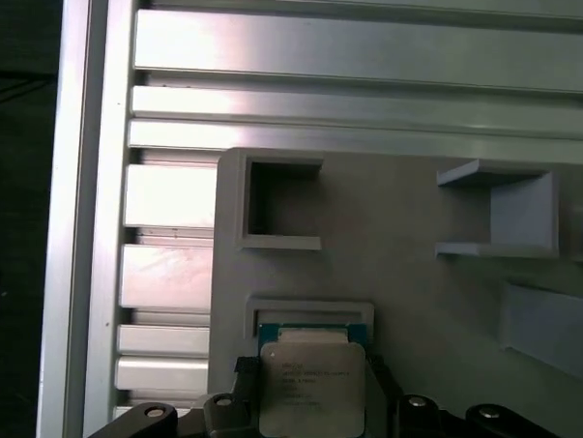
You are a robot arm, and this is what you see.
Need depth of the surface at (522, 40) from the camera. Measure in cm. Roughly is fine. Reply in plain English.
Approximately 20 cm.
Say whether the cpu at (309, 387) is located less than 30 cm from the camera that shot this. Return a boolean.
True
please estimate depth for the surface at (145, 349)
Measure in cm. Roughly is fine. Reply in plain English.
I'd estimate 19 cm.
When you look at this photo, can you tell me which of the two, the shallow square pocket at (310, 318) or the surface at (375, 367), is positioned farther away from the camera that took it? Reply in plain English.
It's the shallow square pocket at (310, 318).
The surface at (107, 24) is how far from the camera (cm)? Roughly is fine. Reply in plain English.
Roughly 19 cm.
